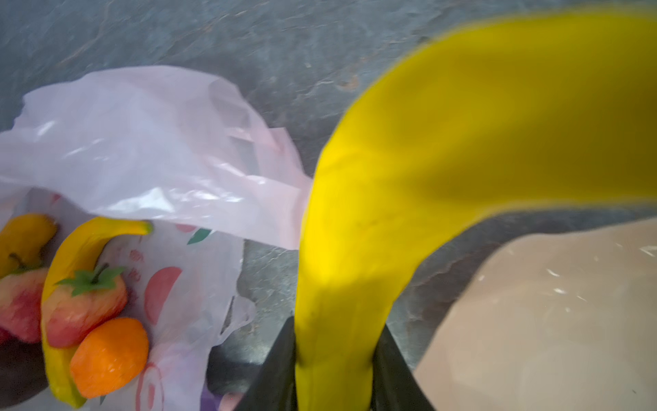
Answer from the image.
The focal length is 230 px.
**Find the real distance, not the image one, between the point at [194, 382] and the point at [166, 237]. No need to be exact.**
Approximately 13 centimetres

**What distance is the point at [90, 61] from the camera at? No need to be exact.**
Approximately 29 centimetres

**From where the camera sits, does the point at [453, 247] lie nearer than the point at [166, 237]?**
Yes

